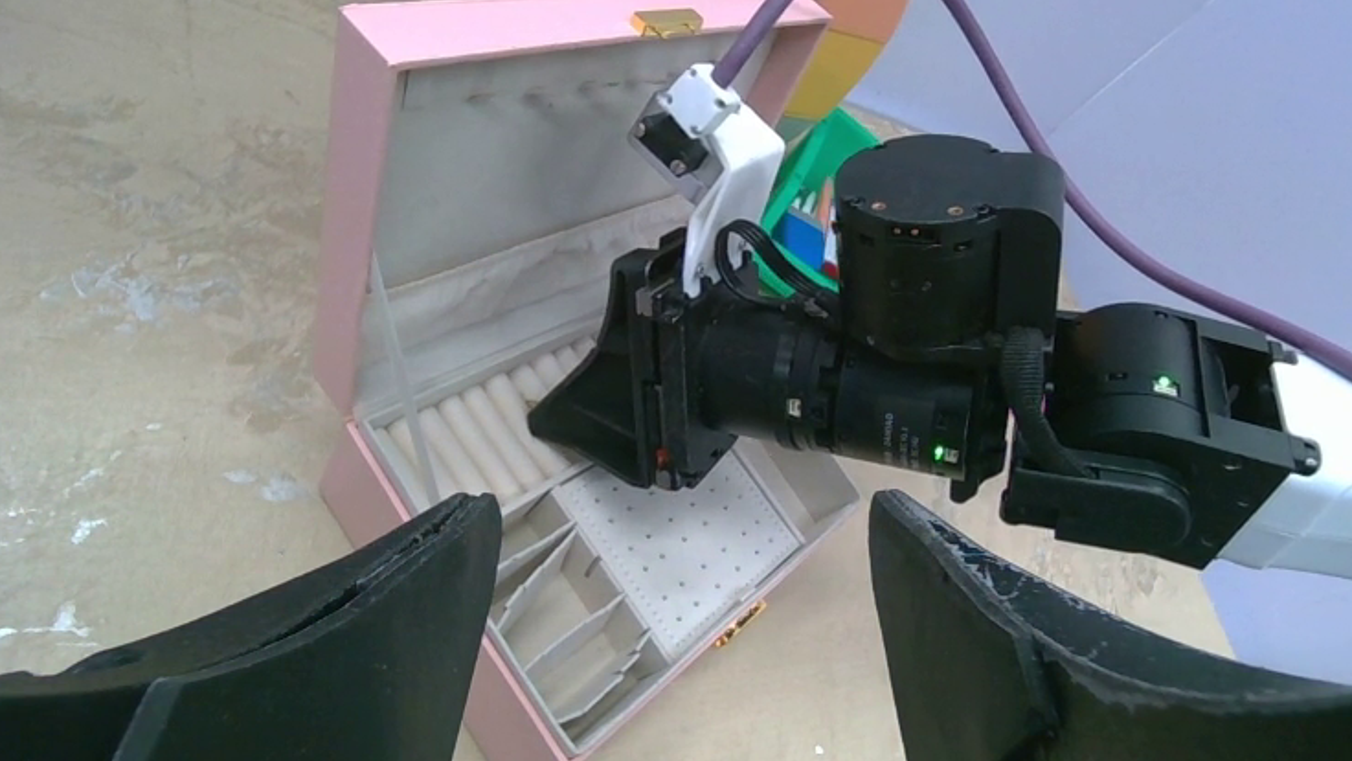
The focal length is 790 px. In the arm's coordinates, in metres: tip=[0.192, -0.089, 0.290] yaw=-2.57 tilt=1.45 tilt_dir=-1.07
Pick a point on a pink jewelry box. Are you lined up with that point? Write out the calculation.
Pink jewelry box: pixel (496, 192)
Spot straight below the gripper: (375, 739)
Gap right in the picture ≈ -0.029 m (measured in the arm's xy plane; from this camera angle, the point appears right of the landing spot)
Gap up in the picture ≈ 0.175 m
Picture right, in the arm's axes = (cos(yaw), sin(yaw)) = (cos(-2.57), sin(-2.57)) = (-0.841, -0.541)
Picture up, in the arm's axes = (-sin(yaw), cos(yaw)) = (0.541, -0.841)
Move = gap right × picture right + gap up × picture up = -0.029 × (-0.841, -0.541) + 0.175 × (0.541, -0.841) = (0.119, -0.131) m
New position = tip + move = (0.192, -0.089) + (0.119, -0.131) = (0.311, -0.220) m
Distance to move = √(0.119² + (-0.131)²) = 0.177 m
Lined up (within 0.02 m)? 0.177 ≥ 0.02, so no
